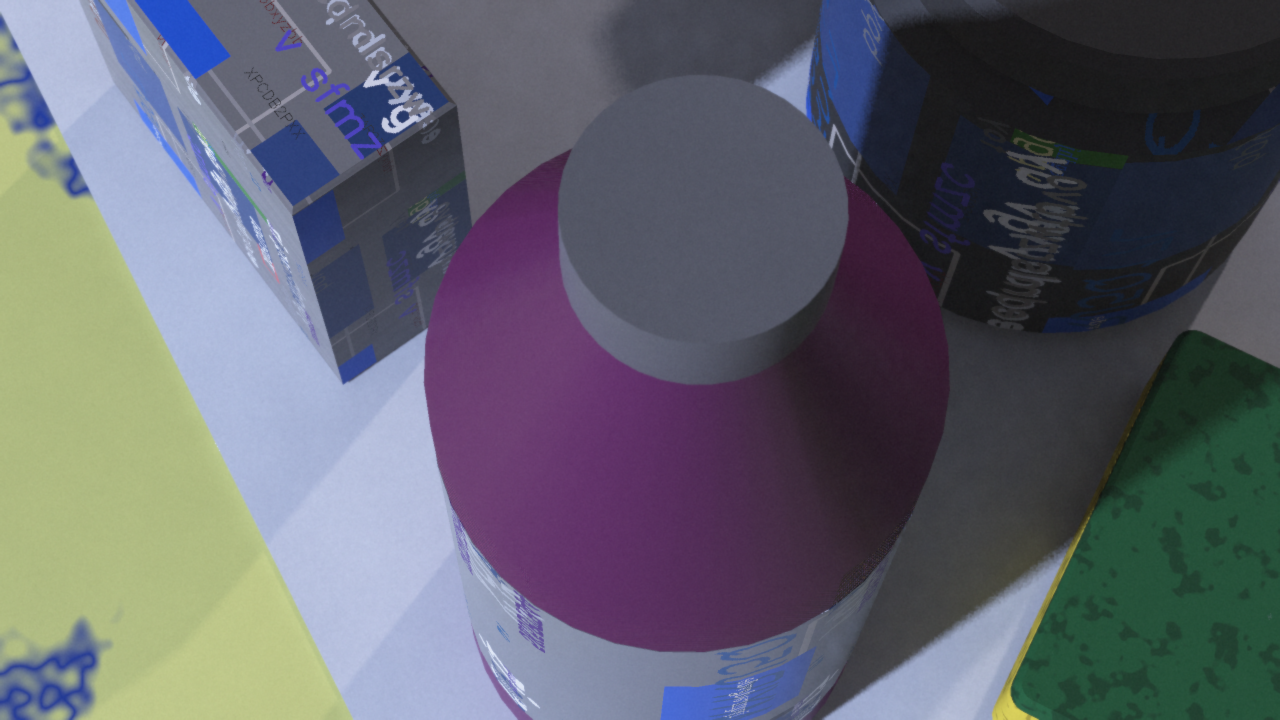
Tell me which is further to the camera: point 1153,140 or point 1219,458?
point 1219,458

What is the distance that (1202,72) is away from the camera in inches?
13.23

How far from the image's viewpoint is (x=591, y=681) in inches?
13.24

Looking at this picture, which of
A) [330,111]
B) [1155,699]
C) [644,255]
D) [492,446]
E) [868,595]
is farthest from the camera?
[1155,699]

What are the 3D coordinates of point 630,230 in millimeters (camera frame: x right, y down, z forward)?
(-1, -13, 257)

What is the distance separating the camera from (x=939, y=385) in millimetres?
302

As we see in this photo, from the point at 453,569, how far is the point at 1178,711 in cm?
11.9

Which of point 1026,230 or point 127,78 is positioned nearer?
point 1026,230

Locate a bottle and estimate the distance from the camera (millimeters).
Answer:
[681, 412], 273 millimeters

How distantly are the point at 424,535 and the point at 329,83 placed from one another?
89 mm

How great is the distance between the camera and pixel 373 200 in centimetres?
36.6

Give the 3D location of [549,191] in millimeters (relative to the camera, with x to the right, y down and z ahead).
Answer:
(-11, -20, 296)

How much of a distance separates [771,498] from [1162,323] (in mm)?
165

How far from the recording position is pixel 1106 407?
424 mm

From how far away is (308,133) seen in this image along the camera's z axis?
1.165ft

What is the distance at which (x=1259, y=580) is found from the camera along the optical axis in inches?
15.24

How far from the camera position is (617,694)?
33.8 centimetres

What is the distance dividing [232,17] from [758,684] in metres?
0.12
